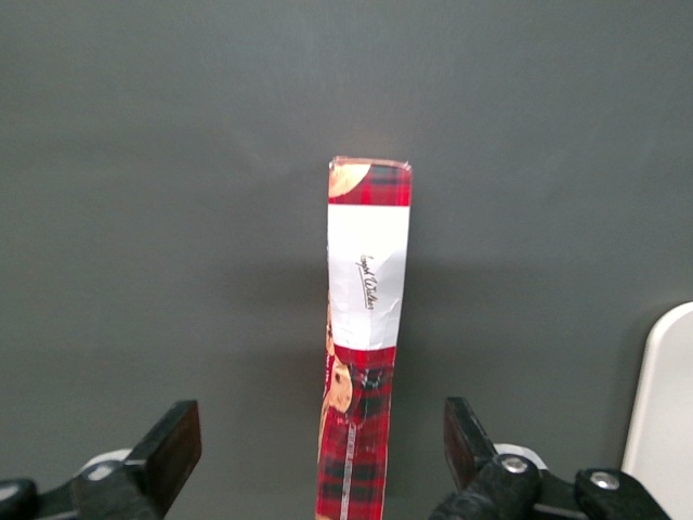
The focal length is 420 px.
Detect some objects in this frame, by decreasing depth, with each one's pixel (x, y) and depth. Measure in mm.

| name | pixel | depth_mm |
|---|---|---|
| white plastic tray | [658, 452] | 332 |
| red plaid cookie box | [360, 365] | 237 |

